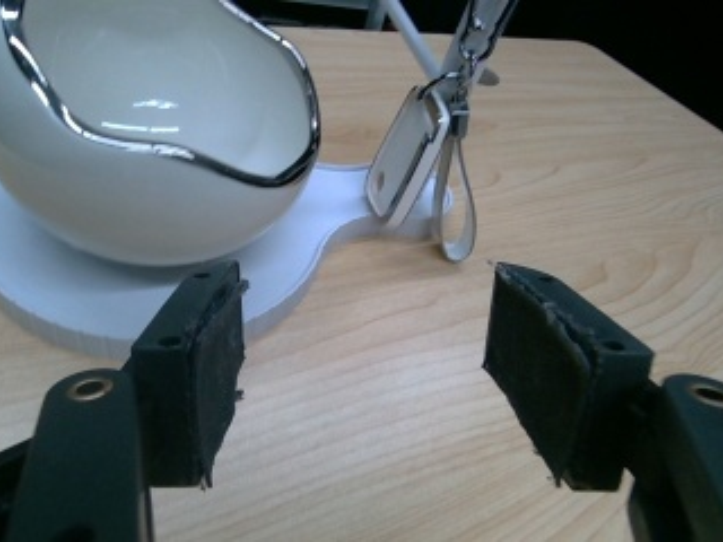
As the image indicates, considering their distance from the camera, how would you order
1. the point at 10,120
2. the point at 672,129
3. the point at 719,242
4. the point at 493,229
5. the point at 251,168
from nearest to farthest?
the point at 10,120 → the point at 251,168 → the point at 493,229 → the point at 719,242 → the point at 672,129

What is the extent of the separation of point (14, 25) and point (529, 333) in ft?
0.54

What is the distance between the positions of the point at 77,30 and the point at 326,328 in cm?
17.0

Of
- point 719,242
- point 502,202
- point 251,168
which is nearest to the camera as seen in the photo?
point 251,168

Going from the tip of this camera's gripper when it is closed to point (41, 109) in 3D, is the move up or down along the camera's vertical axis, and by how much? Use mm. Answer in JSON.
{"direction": "up", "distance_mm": 56}

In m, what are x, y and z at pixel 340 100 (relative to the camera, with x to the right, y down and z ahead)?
(-0.018, -0.135, 0.388)

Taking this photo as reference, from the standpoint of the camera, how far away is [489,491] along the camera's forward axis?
0.661 feet

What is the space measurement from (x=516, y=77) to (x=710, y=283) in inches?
10.87

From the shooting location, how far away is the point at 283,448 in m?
0.19

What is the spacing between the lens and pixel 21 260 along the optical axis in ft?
0.65

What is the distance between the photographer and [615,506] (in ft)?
0.70

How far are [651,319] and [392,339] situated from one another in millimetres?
169

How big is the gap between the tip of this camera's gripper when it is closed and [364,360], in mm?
119

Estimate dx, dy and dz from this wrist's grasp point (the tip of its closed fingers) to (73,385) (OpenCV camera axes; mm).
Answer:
(-39, 8, -50)

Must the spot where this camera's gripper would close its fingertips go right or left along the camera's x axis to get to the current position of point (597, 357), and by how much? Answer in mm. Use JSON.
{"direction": "right", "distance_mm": 34}

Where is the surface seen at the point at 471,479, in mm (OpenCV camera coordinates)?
(44, 85, 203)

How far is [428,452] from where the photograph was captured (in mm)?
205

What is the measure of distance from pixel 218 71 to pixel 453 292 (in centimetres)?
16.8

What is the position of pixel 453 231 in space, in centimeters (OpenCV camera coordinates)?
(5.6, -2.5, 31.2)

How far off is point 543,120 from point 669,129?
0.522 feet

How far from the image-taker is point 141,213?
0.524 feet

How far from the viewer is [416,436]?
0.21 metres

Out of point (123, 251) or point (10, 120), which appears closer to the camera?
point (10, 120)

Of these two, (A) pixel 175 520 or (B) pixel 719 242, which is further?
(B) pixel 719 242

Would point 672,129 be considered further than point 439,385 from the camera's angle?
Yes

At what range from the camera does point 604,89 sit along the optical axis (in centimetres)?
55.8

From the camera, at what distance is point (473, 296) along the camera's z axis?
0.908 feet
